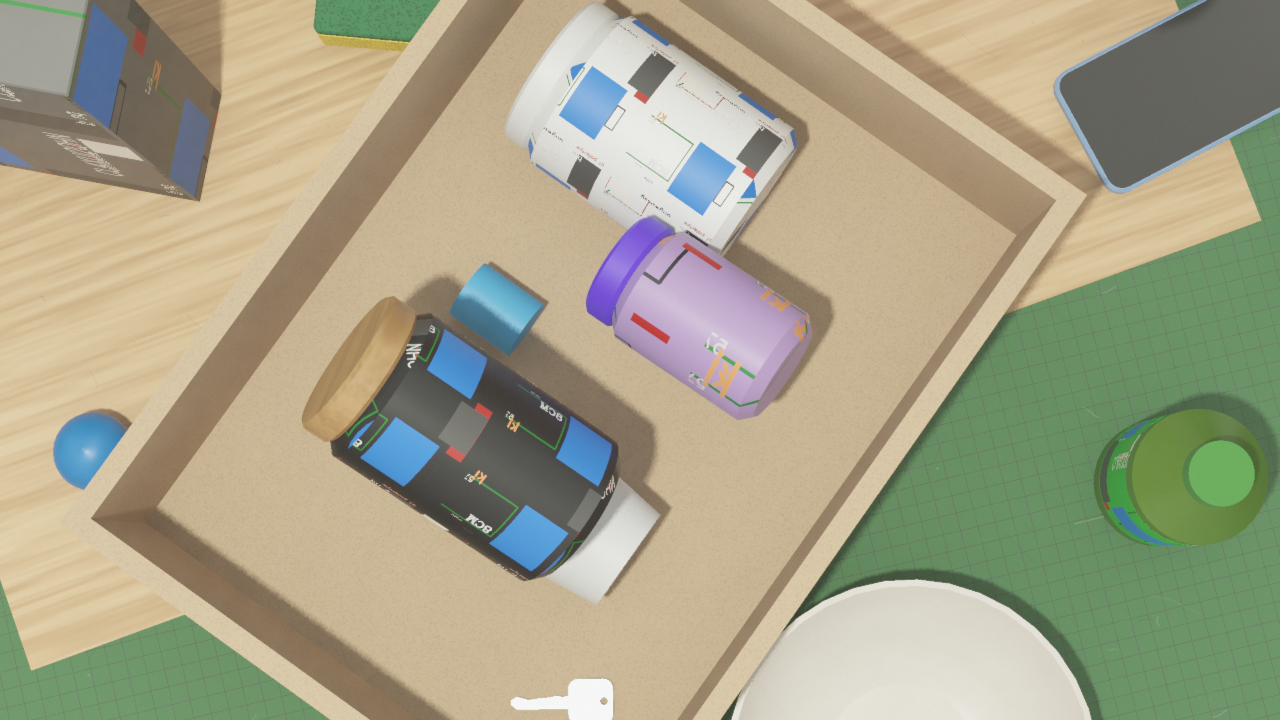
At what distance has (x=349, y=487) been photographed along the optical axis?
1.19 metres

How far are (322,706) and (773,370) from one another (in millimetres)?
258

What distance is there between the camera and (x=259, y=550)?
118.5 cm

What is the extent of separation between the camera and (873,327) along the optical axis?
3.916 ft

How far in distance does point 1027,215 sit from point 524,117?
9.93 inches

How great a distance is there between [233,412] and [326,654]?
0.436 ft

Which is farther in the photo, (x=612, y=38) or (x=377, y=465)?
(x=612, y=38)

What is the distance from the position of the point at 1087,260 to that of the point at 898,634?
21.7cm

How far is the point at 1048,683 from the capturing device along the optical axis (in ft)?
3.76

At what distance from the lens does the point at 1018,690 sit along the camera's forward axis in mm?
1161

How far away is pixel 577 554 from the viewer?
3.667 feet

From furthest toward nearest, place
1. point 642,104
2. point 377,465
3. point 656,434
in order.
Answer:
point 656,434 > point 642,104 > point 377,465

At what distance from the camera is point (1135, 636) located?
118.3 cm

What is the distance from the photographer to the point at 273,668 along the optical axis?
1063 millimetres

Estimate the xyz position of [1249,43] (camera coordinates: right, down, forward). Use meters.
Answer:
(0.315, -0.164, 1.200)

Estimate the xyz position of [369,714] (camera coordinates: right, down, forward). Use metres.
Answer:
(-0.126, 0.165, 1.077)

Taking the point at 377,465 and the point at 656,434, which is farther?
the point at 656,434
